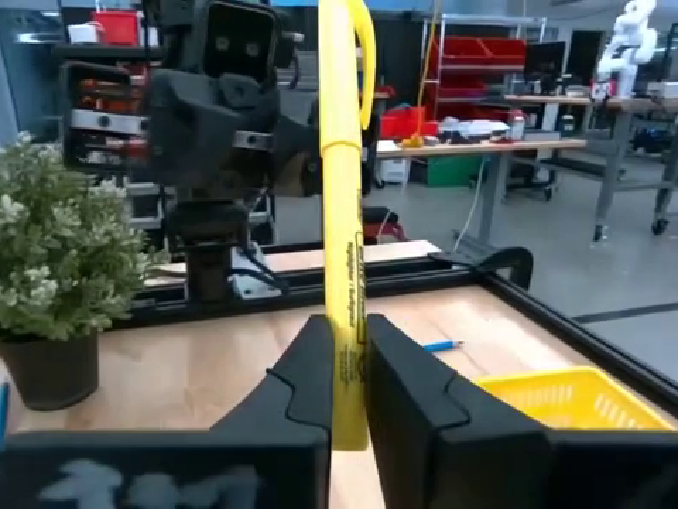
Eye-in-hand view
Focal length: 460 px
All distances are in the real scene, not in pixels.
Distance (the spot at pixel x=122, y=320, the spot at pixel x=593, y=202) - 5.06 m.
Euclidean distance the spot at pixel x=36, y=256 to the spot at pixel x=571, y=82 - 4.61 m.
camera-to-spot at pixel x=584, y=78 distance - 4.17 m.
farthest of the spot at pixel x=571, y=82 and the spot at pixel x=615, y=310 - The spot at pixel x=571, y=82.
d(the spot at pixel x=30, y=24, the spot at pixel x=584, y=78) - 5.13 m.
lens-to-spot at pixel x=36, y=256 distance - 0.29 m.
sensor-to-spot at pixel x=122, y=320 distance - 0.50 m.
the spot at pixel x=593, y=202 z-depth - 4.70 m.
